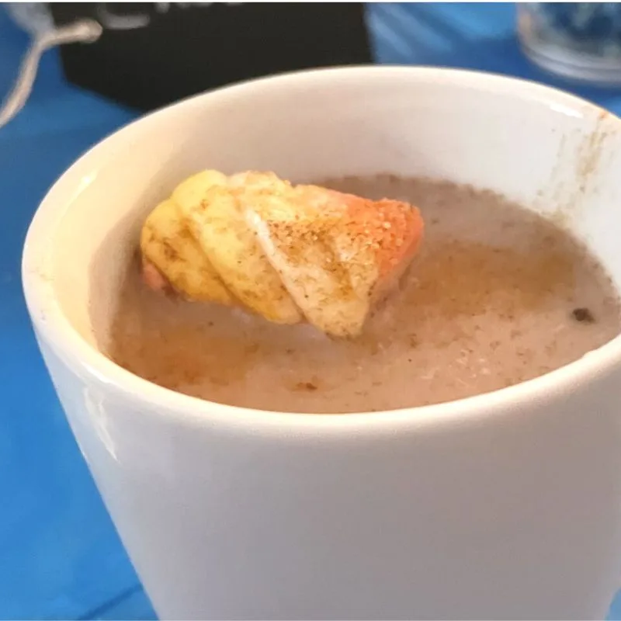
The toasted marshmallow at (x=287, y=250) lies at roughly 0.213 meters from the camera.
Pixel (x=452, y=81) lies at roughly 0.238 meters from the camera.
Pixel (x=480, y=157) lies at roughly 0.245 meters from the camera.
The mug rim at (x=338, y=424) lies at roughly 0.171 meters from the camera.
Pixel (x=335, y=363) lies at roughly 0.208 meters from the camera.
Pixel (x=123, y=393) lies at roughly 0.177 meters from the camera.
